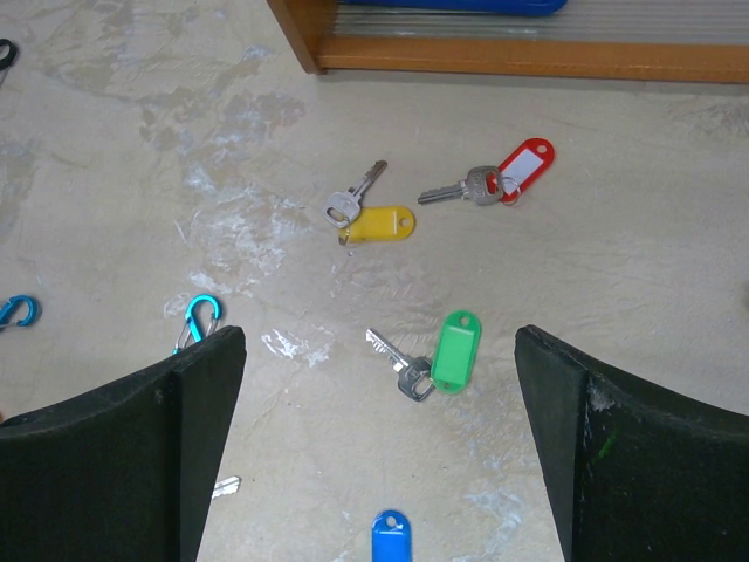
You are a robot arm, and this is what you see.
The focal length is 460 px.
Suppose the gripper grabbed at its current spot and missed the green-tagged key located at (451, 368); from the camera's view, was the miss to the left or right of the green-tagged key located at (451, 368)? left
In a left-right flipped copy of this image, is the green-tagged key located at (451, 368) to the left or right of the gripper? left
